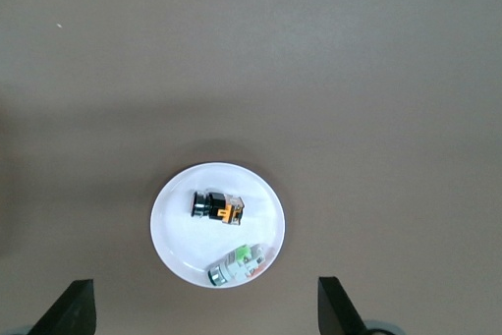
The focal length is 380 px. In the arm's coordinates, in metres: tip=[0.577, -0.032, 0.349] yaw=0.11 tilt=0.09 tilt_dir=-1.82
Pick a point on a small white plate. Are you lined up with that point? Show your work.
Small white plate: pixel (178, 245)
Going straight down, the gripper lands at: (228, 138)
Offset right in the picture ≈ -0.073 m
Offset up in the picture ≈ -0.153 m
Picture right, in the arm's axes = (cos(yaw), sin(yaw)) = (cos(0.11), sin(0.11)) = (0.994, 0.110)
Picture up, in the arm's axes = (-sin(yaw), cos(yaw)) = (-0.110, 0.994)
Move = offset right * picture right + offset up * picture up = -0.073 * (0.994, 0.110) + (-0.153) * (-0.110, 0.994) = (-0.056, -0.160) m
New position = tip + move = (0.577, -0.032) + (-0.056, -0.160) = (0.521, -0.192) m
Length of the move = sqrt((-0.056)^2 + (-0.160)^2) = 0.170 m
Lined up (within 0.02 m)? 0.170 >= 0.02, so no
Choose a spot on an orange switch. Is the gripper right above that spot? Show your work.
Orange switch: pixel (217, 207)
Going straight down, the gripper lands at: (228, 138)
Offset right in the picture ≈ -0.014 m
Offset up in the picture ≈ -0.084 m
Picture right, in the arm's axes = (cos(yaw), sin(yaw)) = (cos(0.11), sin(0.11)) = (0.994, 0.110)
Picture up, in the arm's axes = (-sin(yaw), cos(yaw)) = (-0.110, 0.994)
Move = offset right * picture right + offset up * picture up = -0.014 * (0.994, 0.110) + (-0.084) * (-0.110, 0.994) = (-0.005, -0.085) m
New position = tip + move = (0.577, -0.032) + (-0.005, -0.085) = (0.572, -0.117) m
Length of the move = sqrt((-0.005)^2 + (-0.085)^2) = 0.085 m
Lined up (within 0.02 m)? 0.085 >= 0.02, so no
